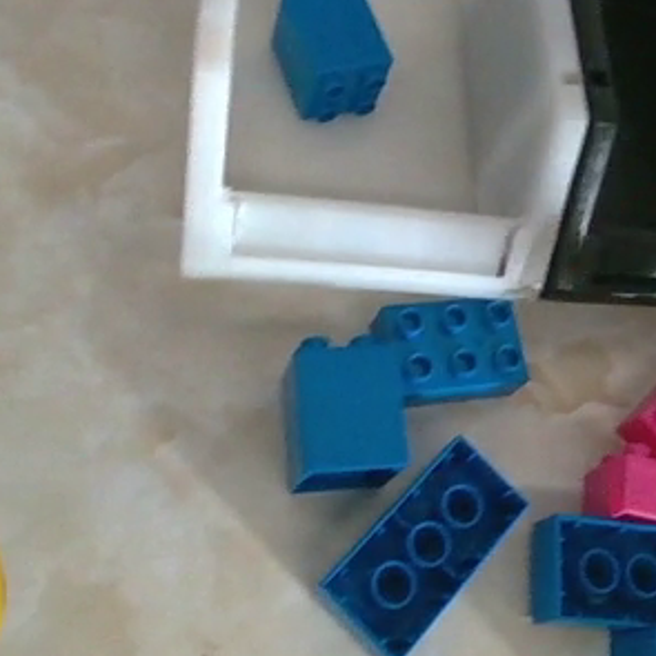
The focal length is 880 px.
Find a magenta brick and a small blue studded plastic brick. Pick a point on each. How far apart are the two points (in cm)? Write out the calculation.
Magenta brick: pixel (632, 485), depth ≈ 27.9 cm
Small blue studded plastic brick: pixel (332, 47), depth ≈ 32.0 cm
Offset across the image ≈ 17.9 cm
Depth offset = 32.0 − 27.9 = 4.1 cm
Straight-line distance = √(offset across the image² + depth offset²) = √(17.9² + 4.1²) = 18.4 cm
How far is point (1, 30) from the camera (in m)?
0.322
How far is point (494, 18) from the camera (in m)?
0.344
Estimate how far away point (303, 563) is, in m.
0.270
